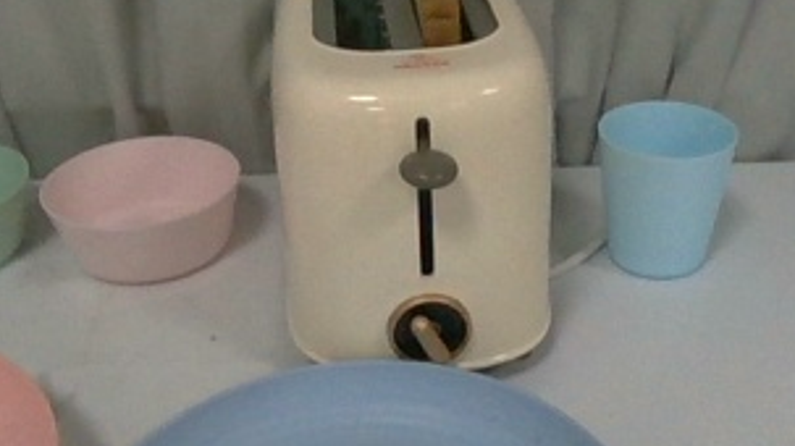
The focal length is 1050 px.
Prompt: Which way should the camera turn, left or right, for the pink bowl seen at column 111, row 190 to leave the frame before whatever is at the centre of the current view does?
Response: Right

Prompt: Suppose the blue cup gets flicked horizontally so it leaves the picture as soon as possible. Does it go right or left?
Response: Right

